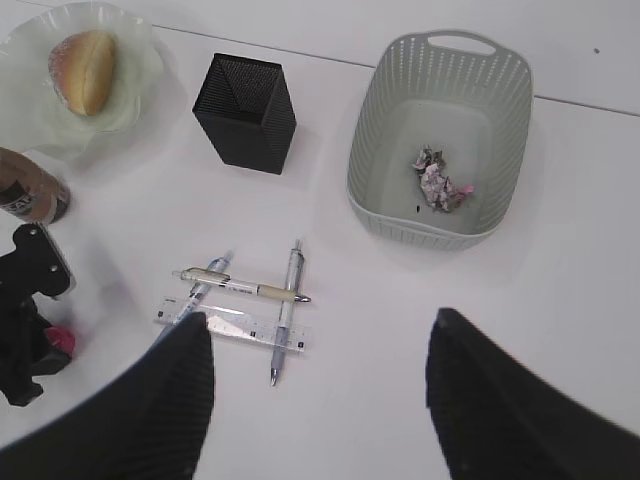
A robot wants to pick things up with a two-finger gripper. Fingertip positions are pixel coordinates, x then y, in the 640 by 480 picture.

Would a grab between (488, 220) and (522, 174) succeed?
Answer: No

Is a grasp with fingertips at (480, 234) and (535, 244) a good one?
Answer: No

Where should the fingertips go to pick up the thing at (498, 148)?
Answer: [[344, 104], [392, 119]]

